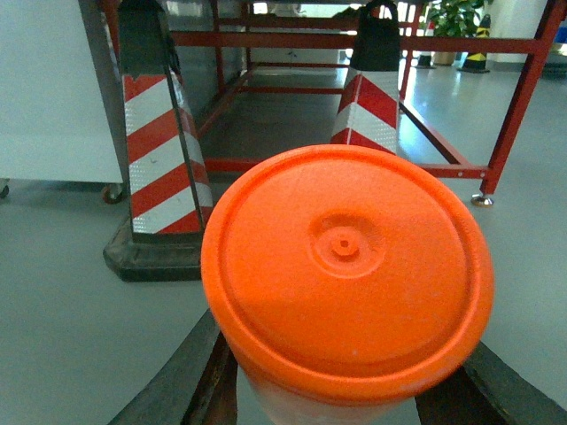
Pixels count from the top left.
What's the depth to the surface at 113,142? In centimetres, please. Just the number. 118.8
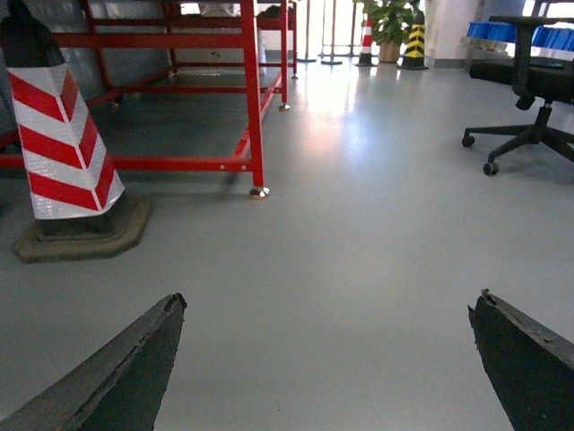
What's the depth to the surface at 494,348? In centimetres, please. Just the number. 8.7
